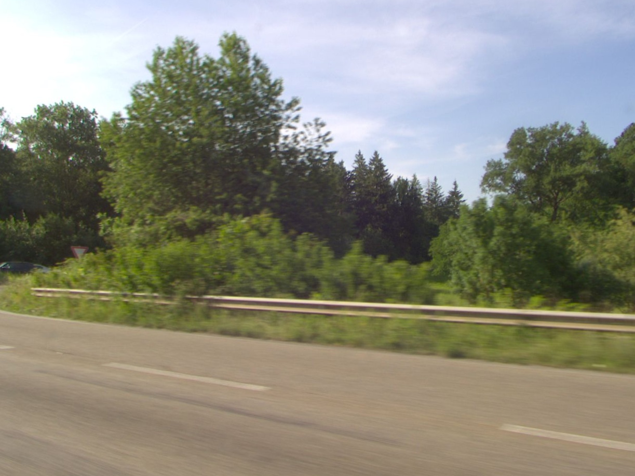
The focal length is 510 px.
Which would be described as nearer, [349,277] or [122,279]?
[349,277]

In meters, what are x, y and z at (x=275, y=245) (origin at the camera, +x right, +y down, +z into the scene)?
(-1.13, 0.19, 13.67)

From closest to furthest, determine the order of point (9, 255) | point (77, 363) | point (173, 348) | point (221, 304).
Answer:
point (77, 363) < point (173, 348) < point (221, 304) < point (9, 255)

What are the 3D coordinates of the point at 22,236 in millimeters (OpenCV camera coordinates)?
(-34198, -96, 58160)

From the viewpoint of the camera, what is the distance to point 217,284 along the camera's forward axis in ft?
49.0

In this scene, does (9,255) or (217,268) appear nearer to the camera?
(217,268)

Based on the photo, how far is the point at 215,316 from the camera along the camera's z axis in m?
12.2

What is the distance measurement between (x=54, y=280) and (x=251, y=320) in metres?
9.38

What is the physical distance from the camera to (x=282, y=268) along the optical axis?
1349cm

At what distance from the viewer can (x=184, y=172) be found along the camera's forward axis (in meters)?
21.0

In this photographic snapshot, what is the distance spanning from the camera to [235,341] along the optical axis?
10503 mm

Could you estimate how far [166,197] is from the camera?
21.8m

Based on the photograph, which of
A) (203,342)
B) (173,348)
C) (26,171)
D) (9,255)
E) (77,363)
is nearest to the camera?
(77,363)

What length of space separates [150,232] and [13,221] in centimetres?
4936

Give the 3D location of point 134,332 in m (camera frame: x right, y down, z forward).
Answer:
(-4.26, 2.13, 11.66)

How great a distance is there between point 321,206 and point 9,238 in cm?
4931

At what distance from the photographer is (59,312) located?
1557 centimetres

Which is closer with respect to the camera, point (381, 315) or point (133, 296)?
point (381, 315)

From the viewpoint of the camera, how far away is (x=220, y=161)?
20030mm

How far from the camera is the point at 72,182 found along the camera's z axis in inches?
2922

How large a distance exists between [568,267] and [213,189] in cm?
2713

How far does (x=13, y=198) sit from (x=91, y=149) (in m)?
12.4

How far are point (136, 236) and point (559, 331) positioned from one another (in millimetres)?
14803
